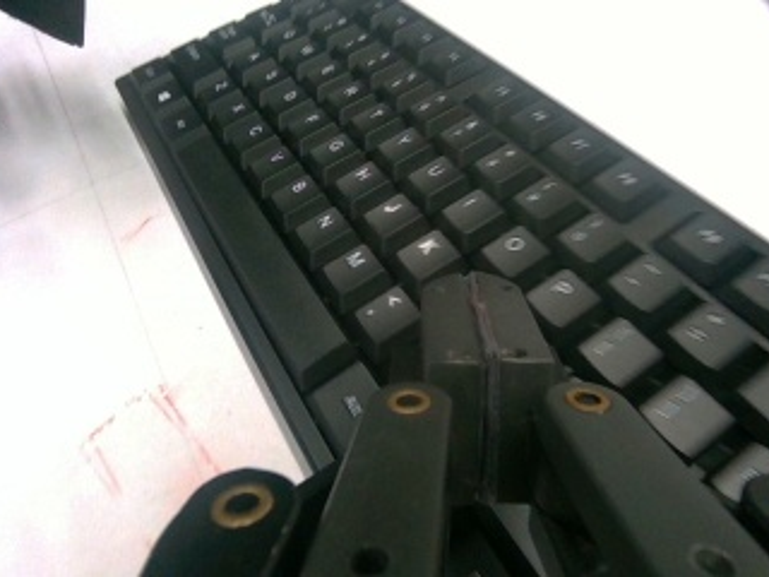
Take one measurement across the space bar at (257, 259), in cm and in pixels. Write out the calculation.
True size ≈ 1.6 cm
Endpoints: (236, 273), (282, 243)
Apparent size = √((282 − 236)² + (273 − 243)²) = 55 px
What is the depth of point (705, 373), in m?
0.12
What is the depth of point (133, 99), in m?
0.22
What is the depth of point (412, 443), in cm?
6.3
